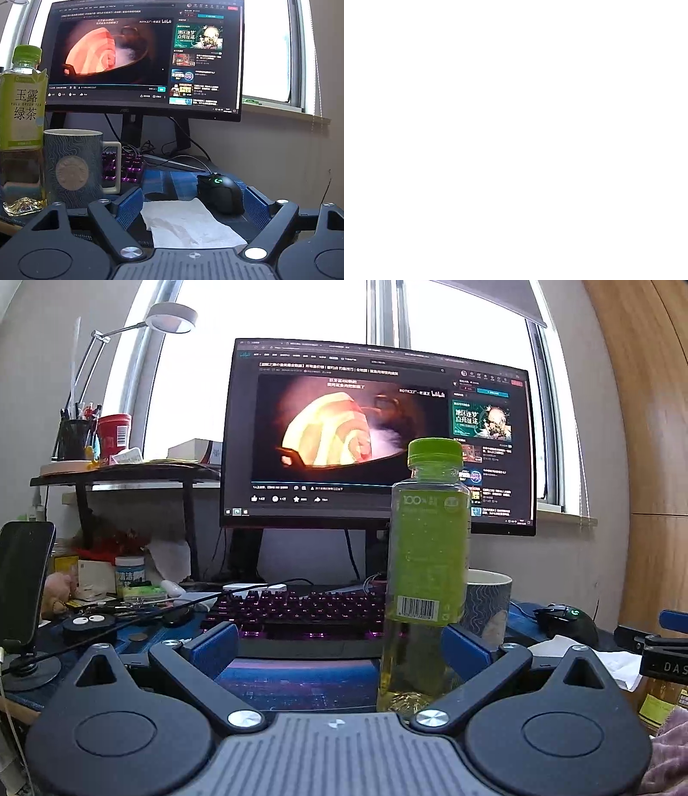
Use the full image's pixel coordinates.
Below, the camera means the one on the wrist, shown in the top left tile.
Depth ordering question: the point at x=91, y=28 in front of the black mouse seen at x=220, y=193 relative to the camera?
1. No 2. Yes
Answer: 1
What's the depth of the creased white tissue seen at x=189, y=224 in this frame?
1. 21.7 centimeters 2. 42.0 centimeters
Answer: 1
how far away is the point at x=116, y=43 from the camera in this shot
1. 31.8 centimeters 2. 50.7 centimeters 3. 129.3 centimeters 4. 81.0 centimeters
Answer: 2
What's the depth to the green-capped green tea bottle seen at x=21, y=125?
1. 11.7 centimeters 2. 18.5 centimeters
Answer: 2
When you look at this picture and think about how far things are from the camera, which would you say is nearer, the point at x=60, y=117 or the blue patterned mug seen at x=74, y=168?
1. the blue patterned mug seen at x=74, y=168 2. the point at x=60, y=117
Answer: 1
Q: distance between the black mouse seen at x=220, y=193 and the creased white tissue seen at x=189, y=224?
1. 4.9 centimeters 2. 7.2 centimeters
Answer: 2
What's the distance from my viewpoint to the point at x=244, y=229?
1. 12.0 centimeters 2. 21.4 centimeters
Answer: 2
